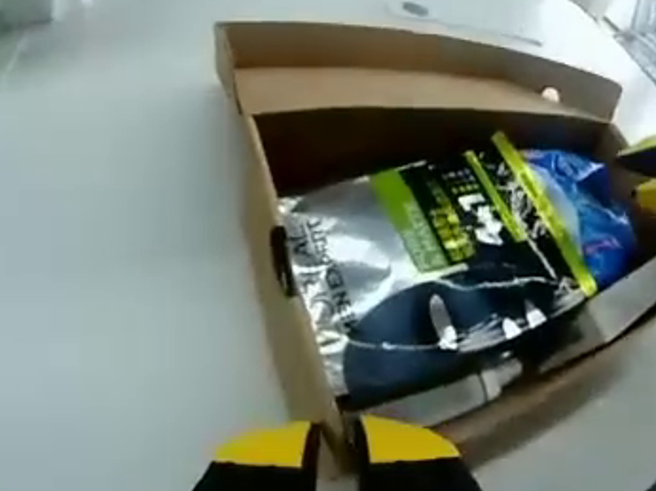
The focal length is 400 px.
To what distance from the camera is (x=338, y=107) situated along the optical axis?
0.186 metres

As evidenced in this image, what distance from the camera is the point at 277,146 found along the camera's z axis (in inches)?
7.65

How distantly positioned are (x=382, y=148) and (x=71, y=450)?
0.779ft

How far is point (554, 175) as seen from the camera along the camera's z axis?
0.213 metres

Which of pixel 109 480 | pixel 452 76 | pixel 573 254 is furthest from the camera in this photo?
pixel 452 76

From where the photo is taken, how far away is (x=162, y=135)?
0.272 metres

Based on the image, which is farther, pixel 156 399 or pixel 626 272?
pixel 626 272

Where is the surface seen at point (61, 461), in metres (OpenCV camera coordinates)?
(-0.140, 0.113, 0.152)

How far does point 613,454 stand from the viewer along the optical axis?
0.209 metres

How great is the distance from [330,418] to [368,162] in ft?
0.477

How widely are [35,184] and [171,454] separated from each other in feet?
0.673

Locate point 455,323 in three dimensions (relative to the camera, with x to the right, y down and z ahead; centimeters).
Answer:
(6.0, 3.6, 17.8)

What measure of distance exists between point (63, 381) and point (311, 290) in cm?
14.7

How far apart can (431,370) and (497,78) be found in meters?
0.340

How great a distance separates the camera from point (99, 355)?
188 mm

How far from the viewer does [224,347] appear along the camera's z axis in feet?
0.677

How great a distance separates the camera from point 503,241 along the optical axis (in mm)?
203

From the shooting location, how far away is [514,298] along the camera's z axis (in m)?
0.185

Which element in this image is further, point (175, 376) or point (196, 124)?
point (196, 124)

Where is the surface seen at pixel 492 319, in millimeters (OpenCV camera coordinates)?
(79, 36, 180)

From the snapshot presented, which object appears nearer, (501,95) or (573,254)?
(573,254)

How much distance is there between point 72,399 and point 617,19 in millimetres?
5424

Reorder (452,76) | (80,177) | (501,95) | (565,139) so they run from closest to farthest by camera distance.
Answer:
1. (80,177)
2. (565,139)
3. (501,95)
4. (452,76)
